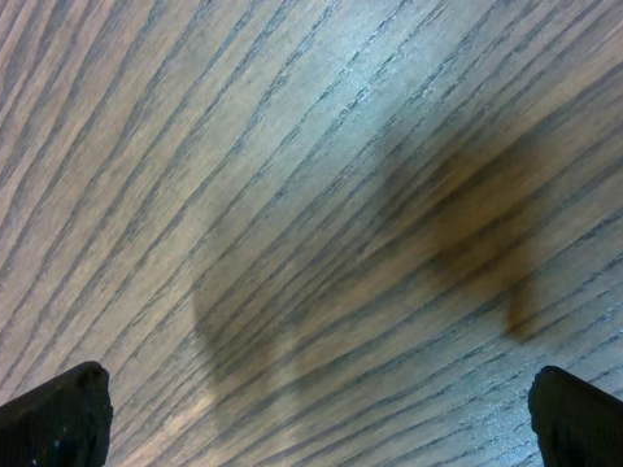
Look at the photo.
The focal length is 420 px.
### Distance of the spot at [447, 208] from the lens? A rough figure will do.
It's 0.11 metres away.

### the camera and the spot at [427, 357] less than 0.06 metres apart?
No.

